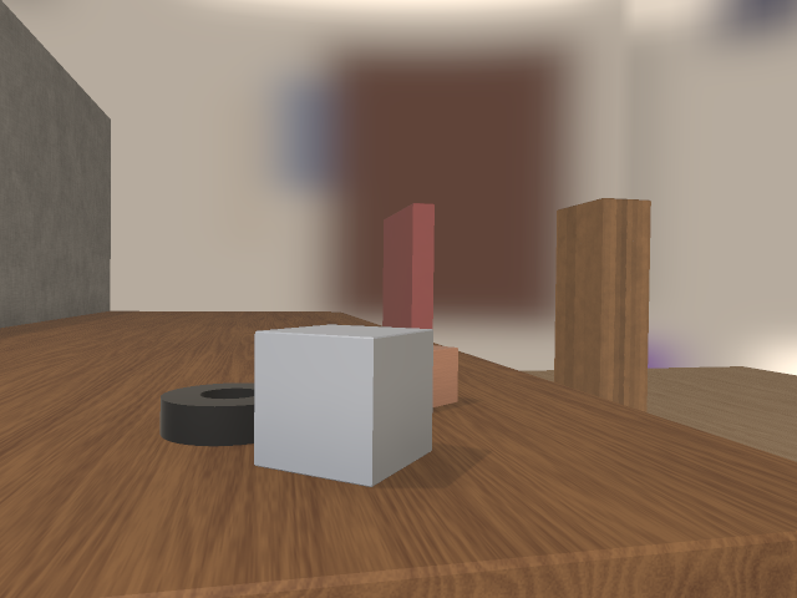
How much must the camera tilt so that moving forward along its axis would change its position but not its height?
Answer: approx. 1 deg
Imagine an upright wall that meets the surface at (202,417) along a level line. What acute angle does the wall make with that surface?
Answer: approx. 0 deg
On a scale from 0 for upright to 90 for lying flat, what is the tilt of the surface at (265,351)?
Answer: approx. 0 deg
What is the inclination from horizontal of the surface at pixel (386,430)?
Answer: approx. 90 deg
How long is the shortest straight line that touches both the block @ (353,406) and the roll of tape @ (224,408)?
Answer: approx. 1.9 cm
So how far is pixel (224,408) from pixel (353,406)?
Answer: approx. 8.4 cm
